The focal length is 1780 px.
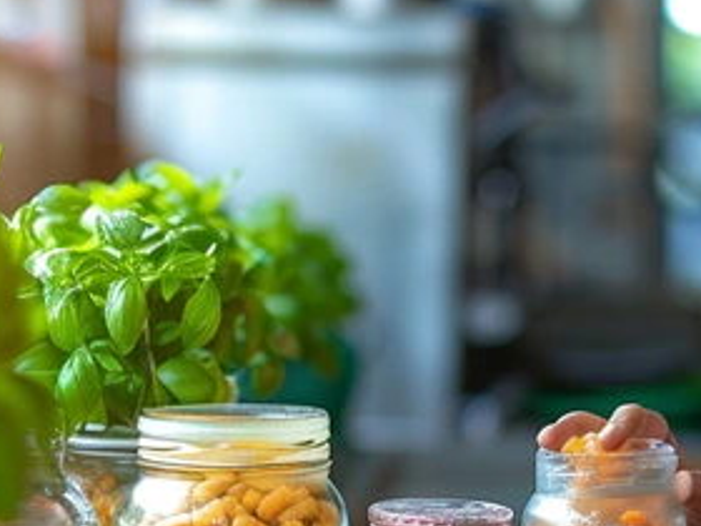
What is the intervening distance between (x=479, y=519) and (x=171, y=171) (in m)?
0.50

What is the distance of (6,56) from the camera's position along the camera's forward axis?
4.12m

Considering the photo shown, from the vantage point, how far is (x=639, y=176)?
33.6ft

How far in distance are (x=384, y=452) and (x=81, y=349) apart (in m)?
1.99

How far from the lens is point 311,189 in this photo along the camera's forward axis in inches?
173

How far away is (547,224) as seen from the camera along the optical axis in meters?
10.6

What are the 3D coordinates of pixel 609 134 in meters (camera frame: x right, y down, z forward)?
(1.60, -0.80, 10.99)

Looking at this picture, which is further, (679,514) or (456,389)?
(456,389)

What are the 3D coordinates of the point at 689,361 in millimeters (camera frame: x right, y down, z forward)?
(751, 217, 3891)

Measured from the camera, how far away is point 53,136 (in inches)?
185

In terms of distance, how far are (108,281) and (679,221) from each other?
10795 millimetres

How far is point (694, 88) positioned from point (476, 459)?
30.2 ft

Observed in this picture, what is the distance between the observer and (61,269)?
128cm

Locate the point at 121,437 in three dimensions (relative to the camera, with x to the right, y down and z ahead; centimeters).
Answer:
(-16, 13, 130)

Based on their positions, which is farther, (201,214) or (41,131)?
(41,131)

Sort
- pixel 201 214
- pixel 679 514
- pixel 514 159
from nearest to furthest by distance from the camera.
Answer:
pixel 679 514 < pixel 201 214 < pixel 514 159

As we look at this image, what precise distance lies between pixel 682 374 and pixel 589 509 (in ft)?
8.97

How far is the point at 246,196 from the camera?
4.42 metres

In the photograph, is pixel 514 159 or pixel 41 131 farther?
pixel 514 159

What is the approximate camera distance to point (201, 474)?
1.17 metres

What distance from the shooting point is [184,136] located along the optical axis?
176 inches

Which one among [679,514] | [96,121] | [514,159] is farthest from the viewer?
[514,159]

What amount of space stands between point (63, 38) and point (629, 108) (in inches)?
272
